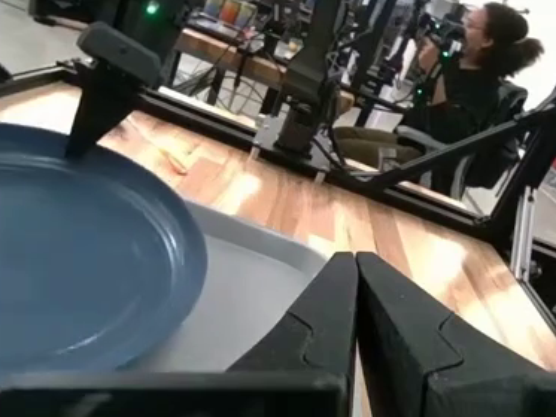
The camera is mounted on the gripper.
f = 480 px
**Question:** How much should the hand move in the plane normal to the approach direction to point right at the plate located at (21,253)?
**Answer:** left by 8.4 inches / down by 3.9 inches

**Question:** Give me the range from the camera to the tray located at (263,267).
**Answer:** approx. 18.2 inches

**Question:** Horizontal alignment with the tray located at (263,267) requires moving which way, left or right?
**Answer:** left

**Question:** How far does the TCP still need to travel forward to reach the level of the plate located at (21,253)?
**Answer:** approx. 7.9 inches

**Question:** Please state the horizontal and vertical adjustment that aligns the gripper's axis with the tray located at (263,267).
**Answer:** left by 2.4 inches / down by 6.7 inches

